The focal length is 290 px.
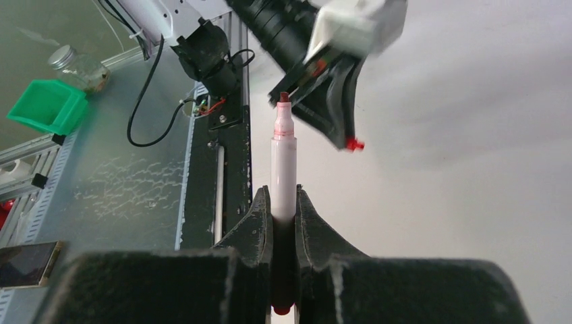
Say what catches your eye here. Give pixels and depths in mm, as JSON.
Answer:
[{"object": "pen", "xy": [283, 172], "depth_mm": 103}]

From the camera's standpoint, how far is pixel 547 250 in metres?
0.298

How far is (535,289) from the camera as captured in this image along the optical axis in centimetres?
28.5

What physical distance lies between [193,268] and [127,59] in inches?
37.93

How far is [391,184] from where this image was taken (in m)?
0.389

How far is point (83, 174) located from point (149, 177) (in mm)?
191

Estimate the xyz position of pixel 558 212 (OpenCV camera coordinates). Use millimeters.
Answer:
(292, 54, 311)

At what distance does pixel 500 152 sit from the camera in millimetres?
362

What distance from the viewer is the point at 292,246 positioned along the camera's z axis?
0.092 m

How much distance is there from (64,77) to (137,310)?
93.0 cm

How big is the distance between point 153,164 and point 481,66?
58.6cm

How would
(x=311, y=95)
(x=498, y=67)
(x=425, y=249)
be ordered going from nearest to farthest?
(x=311, y=95) → (x=425, y=249) → (x=498, y=67)

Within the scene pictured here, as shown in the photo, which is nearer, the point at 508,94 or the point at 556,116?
the point at 556,116

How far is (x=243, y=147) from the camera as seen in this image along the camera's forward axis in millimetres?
509

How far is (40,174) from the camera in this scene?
0.640m

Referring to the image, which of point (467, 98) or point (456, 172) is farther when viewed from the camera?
point (467, 98)

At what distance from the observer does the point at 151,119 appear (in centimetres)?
63.7

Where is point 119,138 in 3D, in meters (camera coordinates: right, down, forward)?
(-0.376, -0.052, 0.640)
